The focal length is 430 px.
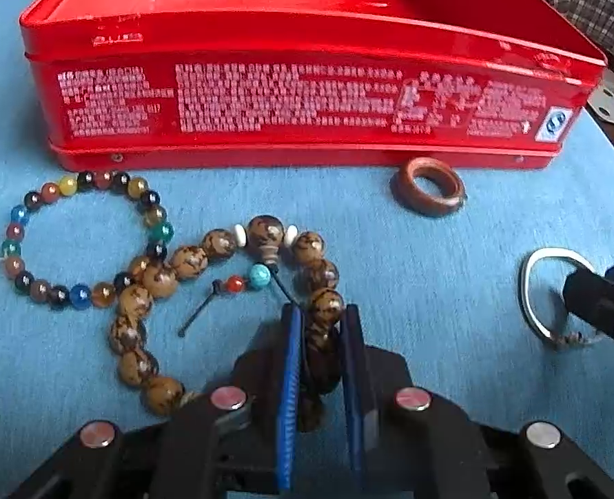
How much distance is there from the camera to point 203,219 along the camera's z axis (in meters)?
0.149

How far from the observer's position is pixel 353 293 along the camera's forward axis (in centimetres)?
13.9

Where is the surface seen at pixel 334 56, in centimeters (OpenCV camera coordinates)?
(0.9, -6.3, 13.0)

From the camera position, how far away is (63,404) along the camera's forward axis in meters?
0.104

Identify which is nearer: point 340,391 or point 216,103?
point 340,391

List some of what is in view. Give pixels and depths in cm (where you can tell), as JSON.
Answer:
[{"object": "bangle", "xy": [541, 296]}, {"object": "multicolour bead bracelet", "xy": [76, 240]}, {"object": "brown wooden bead bracelet", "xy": [193, 258]}, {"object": "reddish ring", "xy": [429, 187]}, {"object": "red tin box", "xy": [311, 96], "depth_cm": 14.2}]

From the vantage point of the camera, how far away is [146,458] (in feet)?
0.217

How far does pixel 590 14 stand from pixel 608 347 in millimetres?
2059

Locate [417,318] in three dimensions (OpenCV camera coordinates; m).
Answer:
(0.036, 0.023, 0.136)

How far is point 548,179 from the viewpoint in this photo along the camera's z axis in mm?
190

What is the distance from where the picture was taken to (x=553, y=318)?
0.140 metres

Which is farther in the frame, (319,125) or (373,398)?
(319,125)

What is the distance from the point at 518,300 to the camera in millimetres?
144

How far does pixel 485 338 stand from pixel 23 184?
18.9cm

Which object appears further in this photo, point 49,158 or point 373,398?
point 49,158

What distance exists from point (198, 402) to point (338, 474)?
0.052 m

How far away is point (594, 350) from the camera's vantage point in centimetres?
13.3

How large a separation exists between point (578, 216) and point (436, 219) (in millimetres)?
82
